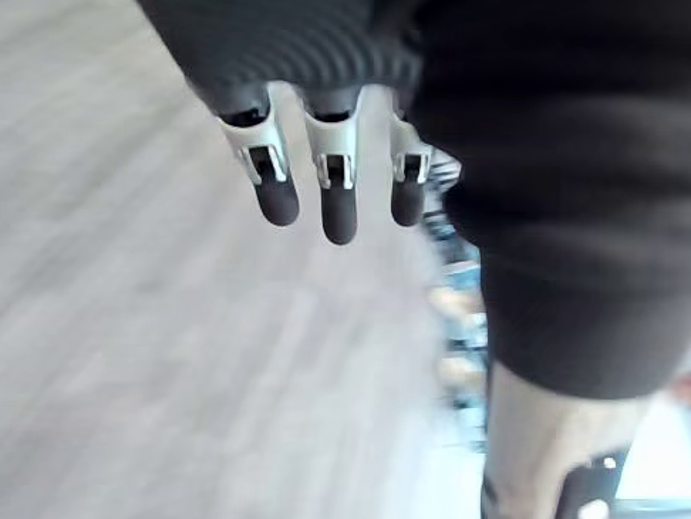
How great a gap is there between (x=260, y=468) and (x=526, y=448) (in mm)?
759

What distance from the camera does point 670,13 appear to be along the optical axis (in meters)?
0.041

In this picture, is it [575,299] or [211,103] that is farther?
[211,103]

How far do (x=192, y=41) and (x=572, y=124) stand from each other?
60 mm

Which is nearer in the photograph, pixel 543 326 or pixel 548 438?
pixel 543 326

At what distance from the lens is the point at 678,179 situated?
0.055 metres

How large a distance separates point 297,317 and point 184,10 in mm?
923

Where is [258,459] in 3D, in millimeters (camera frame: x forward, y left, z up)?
(785, 159, -368)

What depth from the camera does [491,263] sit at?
8.2 centimetres

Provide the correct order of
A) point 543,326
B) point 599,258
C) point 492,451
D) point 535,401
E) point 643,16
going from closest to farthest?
point 643,16, point 599,258, point 543,326, point 535,401, point 492,451

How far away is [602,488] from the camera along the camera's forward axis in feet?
0.468

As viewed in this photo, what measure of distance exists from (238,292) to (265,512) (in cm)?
40.7

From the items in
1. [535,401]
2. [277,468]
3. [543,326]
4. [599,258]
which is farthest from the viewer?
[277,468]

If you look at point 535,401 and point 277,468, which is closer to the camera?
point 535,401

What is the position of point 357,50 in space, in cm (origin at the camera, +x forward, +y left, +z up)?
(7.1, -0.2, 3.3)

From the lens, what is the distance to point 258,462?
783 millimetres

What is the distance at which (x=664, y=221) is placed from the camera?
62mm

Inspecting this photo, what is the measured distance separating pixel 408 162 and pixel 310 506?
900 millimetres

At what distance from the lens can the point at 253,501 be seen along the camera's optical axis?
75.4cm

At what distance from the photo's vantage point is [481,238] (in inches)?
3.02

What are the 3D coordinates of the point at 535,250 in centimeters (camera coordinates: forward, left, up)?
(7.0, -3.2, 0.1)

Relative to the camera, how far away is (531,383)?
10.9 cm

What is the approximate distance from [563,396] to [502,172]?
71mm
